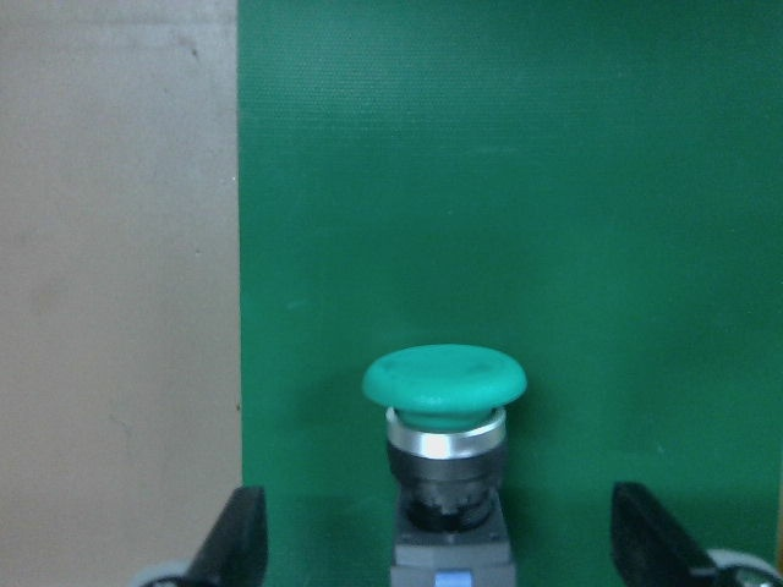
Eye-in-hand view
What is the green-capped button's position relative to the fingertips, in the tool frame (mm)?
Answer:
1 mm to the right / 36 mm up / 12 mm back
